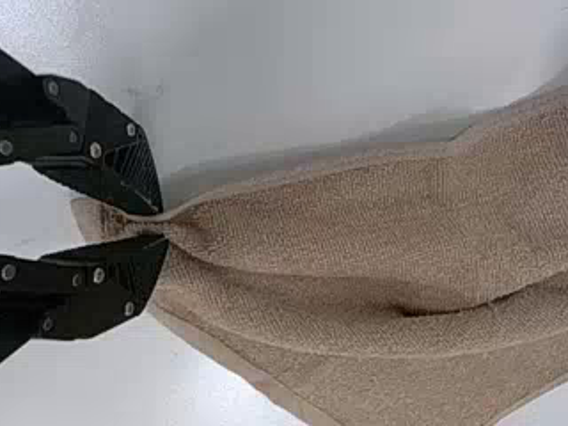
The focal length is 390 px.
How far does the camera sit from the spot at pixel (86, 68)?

Estimated at 16.8 centimeters.

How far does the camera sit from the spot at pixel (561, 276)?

Estimated at 22.7 centimeters.

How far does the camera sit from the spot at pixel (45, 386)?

Estimated at 22.6 centimeters.

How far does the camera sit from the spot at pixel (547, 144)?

Estimated at 20.2 centimeters.

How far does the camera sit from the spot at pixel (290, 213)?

Estimated at 20.3 centimeters.

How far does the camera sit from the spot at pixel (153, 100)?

Estimated at 17.6 centimeters.

